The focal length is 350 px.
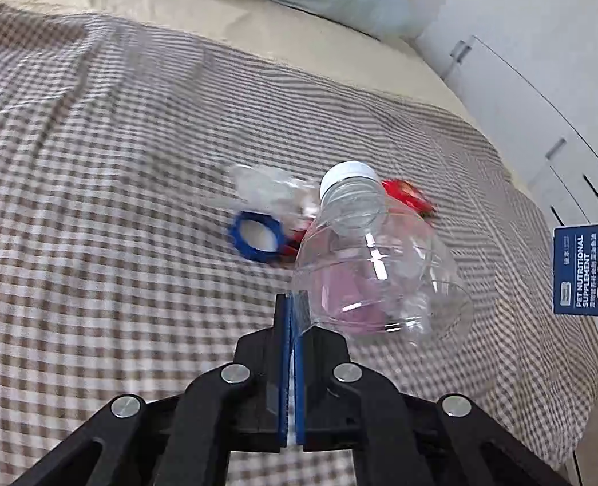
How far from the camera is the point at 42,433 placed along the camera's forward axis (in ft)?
0.46

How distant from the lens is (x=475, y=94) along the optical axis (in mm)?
1556

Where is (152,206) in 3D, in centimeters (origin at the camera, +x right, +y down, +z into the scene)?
(-12.2, -2.9, 27.6)

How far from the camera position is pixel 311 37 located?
824 mm

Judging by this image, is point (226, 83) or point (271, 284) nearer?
point (271, 284)

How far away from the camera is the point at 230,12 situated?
70.1 centimetres

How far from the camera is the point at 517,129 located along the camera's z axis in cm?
134.8

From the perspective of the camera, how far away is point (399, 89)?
84.4 centimetres

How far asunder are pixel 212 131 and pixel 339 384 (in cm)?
37.8

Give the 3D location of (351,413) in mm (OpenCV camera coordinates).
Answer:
(12, 39, 74)

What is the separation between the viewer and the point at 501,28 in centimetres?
136.2

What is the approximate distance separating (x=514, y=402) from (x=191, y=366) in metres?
0.36

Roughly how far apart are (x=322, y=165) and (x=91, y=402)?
1.286 feet

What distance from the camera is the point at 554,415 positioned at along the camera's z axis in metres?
0.38

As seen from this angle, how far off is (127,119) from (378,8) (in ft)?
3.56

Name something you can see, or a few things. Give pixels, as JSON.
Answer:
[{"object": "crumpled clear wrapper", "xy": [265, 181]}, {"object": "blue ring", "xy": [256, 236]}, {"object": "clear plastic bottle", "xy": [373, 256]}]

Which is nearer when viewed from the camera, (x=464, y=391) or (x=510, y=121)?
(x=464, y=391)

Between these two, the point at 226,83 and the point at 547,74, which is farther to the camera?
the point at 547,74
